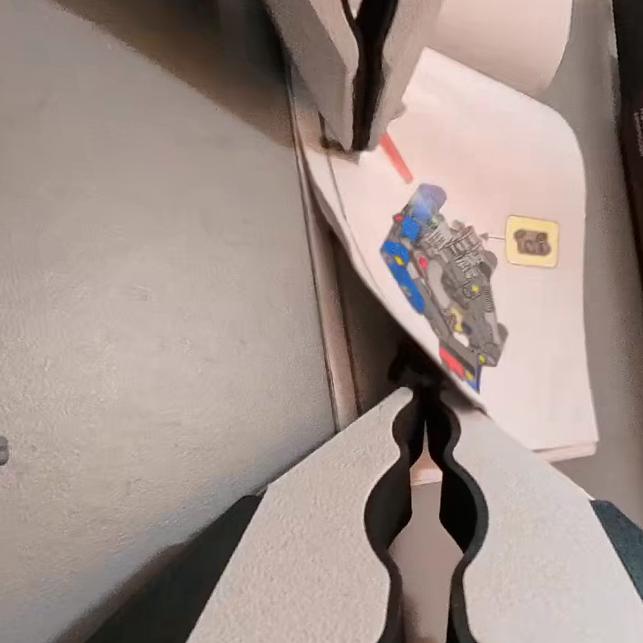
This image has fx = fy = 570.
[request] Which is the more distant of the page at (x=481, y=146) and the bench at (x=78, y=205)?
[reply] page
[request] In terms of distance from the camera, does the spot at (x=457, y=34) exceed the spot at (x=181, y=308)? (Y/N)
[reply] Y
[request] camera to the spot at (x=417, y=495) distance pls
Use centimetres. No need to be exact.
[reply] 14
